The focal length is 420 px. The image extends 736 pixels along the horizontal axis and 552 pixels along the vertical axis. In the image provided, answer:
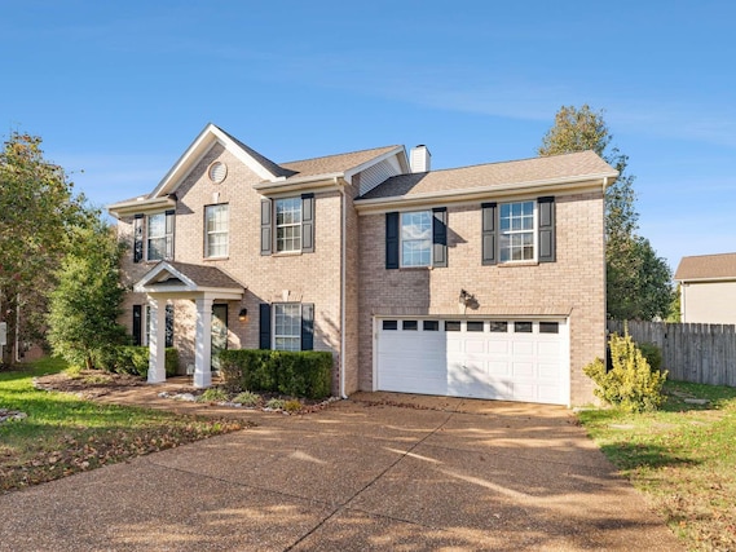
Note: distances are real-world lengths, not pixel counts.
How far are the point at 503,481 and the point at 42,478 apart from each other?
625 cm

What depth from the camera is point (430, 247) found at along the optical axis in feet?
39.7

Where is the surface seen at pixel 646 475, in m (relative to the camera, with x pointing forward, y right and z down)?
(5.95, 3.91, 2.80)

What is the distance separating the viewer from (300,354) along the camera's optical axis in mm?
11345

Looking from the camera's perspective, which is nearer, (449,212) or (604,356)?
(604,356)

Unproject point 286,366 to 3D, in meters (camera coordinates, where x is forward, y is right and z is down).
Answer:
(11.34, -2.21, 2.44)

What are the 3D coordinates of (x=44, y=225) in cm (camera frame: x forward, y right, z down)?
(977, -757, -118)

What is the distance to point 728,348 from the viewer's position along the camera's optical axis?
1313 centimetres

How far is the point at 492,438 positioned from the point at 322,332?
5.67 meters

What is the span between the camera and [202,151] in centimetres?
1420

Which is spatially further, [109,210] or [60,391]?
[109,210]

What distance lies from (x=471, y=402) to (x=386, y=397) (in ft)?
7.58

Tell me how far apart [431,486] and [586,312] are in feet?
22.4

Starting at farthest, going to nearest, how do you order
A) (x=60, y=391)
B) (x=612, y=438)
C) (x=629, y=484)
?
1. (x=60, y=391)
2. (x=612, y=438)
3. (x=629, y=484)

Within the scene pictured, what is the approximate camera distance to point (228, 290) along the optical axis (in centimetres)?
1279

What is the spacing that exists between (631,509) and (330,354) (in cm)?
798

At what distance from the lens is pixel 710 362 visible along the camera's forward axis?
1339 cm

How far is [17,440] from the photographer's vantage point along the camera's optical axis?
723cm

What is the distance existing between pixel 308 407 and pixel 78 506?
5.92 metres

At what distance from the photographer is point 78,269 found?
14.9 m

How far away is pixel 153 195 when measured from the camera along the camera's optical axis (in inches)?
592

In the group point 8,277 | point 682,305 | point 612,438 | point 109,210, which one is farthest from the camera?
point 682,305

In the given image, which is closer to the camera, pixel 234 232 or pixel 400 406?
pixel 400 406
